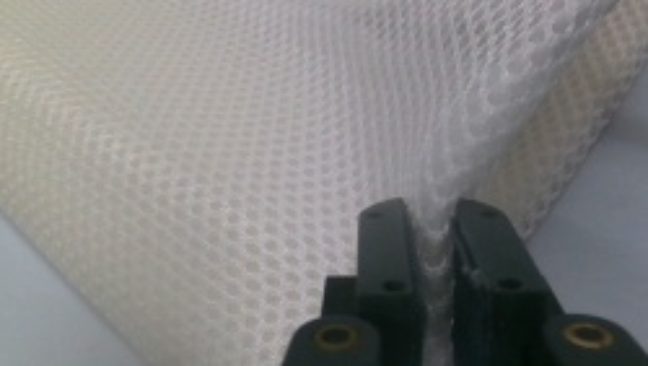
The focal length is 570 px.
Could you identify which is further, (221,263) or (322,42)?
(322,42)

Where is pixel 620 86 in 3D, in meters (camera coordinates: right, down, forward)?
(0.074, -0.024, 0.136)

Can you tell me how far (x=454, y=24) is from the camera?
6.18 inches

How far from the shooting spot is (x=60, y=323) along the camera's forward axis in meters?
0.159

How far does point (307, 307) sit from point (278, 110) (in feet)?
0.254

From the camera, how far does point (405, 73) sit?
159mm

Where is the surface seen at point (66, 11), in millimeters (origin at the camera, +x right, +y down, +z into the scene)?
(-95, -63, 221)

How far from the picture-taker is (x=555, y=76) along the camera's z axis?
10.8 cm

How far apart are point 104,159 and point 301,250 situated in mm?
72

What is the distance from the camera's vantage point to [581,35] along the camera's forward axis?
110mm

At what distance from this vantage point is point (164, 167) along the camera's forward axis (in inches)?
5.86

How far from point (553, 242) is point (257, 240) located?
6.5 centimetres

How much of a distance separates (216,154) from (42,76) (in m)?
0.076

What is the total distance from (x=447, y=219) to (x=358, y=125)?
5.7cm

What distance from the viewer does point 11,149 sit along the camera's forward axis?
18.3 centimetres

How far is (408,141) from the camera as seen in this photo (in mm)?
136

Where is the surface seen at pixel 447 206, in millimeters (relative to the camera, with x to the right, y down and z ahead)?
(22, 4, 100)

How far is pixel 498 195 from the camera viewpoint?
0.382 feet

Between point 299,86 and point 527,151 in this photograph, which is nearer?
point 527,151

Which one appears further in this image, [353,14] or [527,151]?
[353,14]

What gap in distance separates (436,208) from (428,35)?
79 mm
